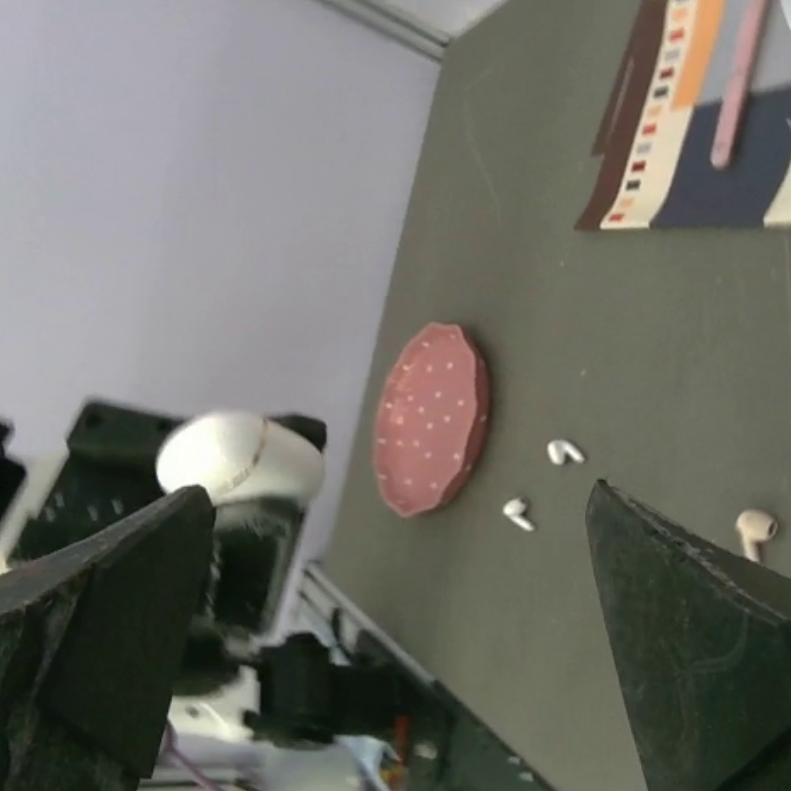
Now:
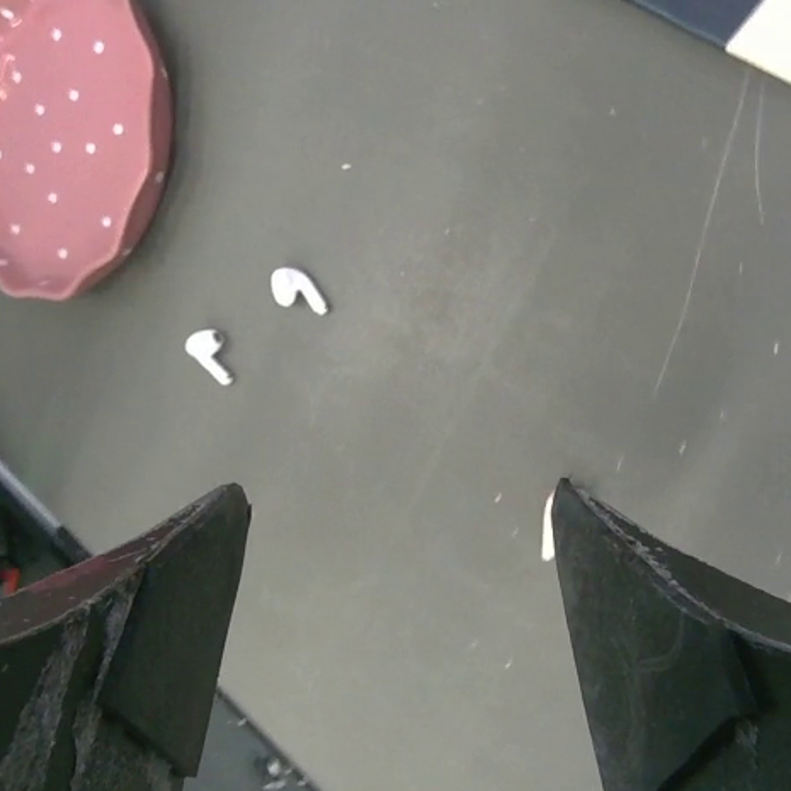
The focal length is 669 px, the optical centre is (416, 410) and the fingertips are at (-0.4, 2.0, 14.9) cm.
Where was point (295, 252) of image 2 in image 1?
[561, 432]
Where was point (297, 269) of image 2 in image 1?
[563, 440]
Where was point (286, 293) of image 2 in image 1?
[559, 455]
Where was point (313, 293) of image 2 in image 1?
[575, 450]
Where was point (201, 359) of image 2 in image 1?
[513, 517]
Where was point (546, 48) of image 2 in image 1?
[675, 267]
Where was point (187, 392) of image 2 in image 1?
[508, 546]
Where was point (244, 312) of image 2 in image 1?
[536, 479]
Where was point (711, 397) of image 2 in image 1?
out of view
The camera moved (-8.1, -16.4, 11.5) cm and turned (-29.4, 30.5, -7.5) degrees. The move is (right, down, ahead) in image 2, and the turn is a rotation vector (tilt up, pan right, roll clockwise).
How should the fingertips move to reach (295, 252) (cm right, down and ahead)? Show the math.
Same point in image 1: (561, 432)
Lens distortion: small
With the camera's turn undone = (561, 432) rotated by (29.4, -30.5, 7.5) degrees = (204, 44)
Parallax in y = 44 - 252 = -208 px
Pixels from centre = 44 - 410 = -366 px
Depth = (focal length * move down - pixels from centre * move ahead) / parallax = (669 * (-16.4) - (-366) * 11.5) / (-208) = (-10971.6 - (-4209)) / (-208) = -6762.6 / (-208) = 32.5 cm
Right of the camera = (x - centre x) * depth / focal length = (295 - 416) * 32.5 / 669 = -5.9 cm
Down from the camera = (y - centre y) * depth / focal length = (252 - 410) * 32.5 / 669 = -7.7 cm
Offset = (right, down, depth) - fingertips = (-5.9, -7.7, 32.5) - (-0.4, 2.0, 14.9) = (-5.5, -9.7, 17.6) cm
Between the fingers? no
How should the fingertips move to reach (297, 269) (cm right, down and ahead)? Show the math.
Same point in image 1: (563, 440)
Lens distortion: small
With the camera's turn undone = (563, 440) rotated by (29.4, -30.5, 7.5) degrees = (205, 55)
Parallax in y = 55 - 269 = -214 px
Pixels from centre = 55 - 410 = -355 px
Depth = (focal length * move down - pixels from centre * move ahead) / parallax = (669 * (-16.4) - (-355) * 11.5) / (-214) = (-10971.6 - (-4082.5)) / (-214) = -6889.1 / (-214) = 32.2 cm
Right of the camera = (x - centre x) * depth / focal length = (297 - 416) * 32.2 / 669 = -5.7 cm
Down from the camera = (y - centre y) * depth / focal length = (269 - 410) * 32.2 / 669 = -6.8 cm
Offset = (right, down, depth) - fingertips = (-5.7, -6.8, 32.2) - (-0.4, 2.0, 14.9) = (-5.3, -8.8, 17.3) cm
Between the fingers? no
